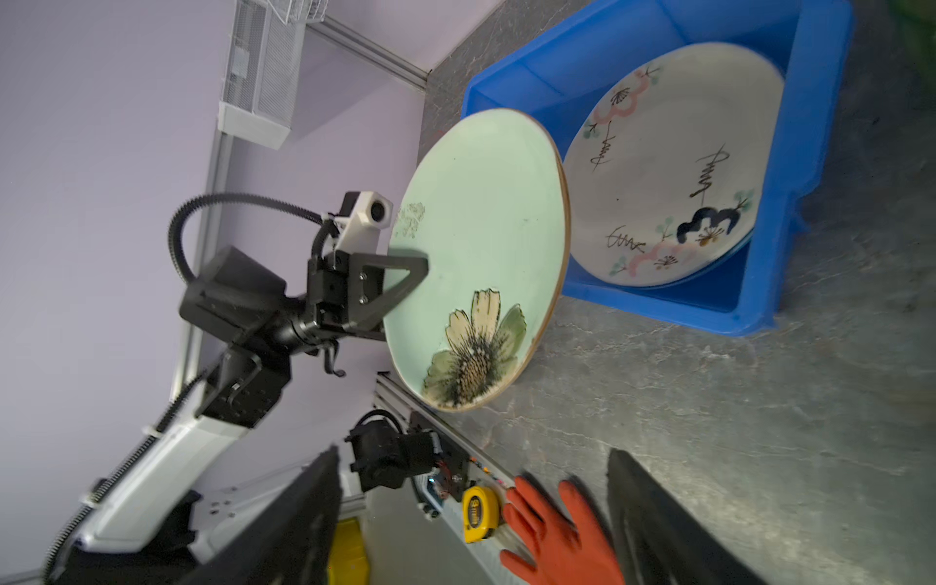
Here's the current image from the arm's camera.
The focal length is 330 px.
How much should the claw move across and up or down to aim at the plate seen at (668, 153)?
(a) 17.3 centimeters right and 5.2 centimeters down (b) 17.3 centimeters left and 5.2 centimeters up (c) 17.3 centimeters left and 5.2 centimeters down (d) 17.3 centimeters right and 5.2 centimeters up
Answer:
(d) 17.3 centimeters right and 5.2 centimeters up
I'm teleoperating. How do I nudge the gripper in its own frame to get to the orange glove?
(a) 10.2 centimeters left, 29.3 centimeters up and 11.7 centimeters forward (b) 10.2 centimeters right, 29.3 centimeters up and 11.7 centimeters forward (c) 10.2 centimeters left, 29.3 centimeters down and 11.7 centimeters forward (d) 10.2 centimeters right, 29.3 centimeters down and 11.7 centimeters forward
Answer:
(d) 10.2 centimeters right, 29.3 centimeters down and 11.7 centimeters forward
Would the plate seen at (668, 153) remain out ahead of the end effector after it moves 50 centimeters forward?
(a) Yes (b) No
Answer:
(b) No
